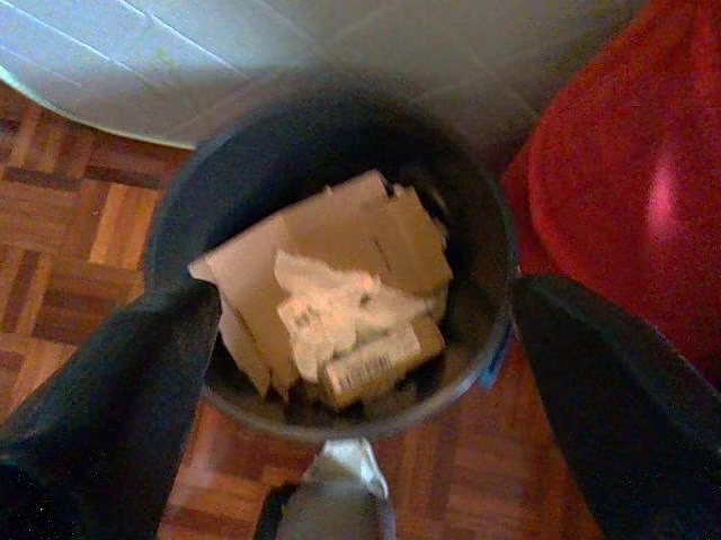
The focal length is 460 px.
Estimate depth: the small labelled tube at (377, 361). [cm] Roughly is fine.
Roughly 42 cm.
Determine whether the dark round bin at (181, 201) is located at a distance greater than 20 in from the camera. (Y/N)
N.
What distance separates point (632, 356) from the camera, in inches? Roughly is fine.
Roughly 3 in.
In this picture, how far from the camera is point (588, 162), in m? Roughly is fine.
Roughly 0.28 m.
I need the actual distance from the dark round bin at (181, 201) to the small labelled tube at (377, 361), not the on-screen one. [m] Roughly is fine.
Roughly 0.22 m.
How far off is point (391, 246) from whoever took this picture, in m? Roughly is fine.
Roughly 0.45 m.
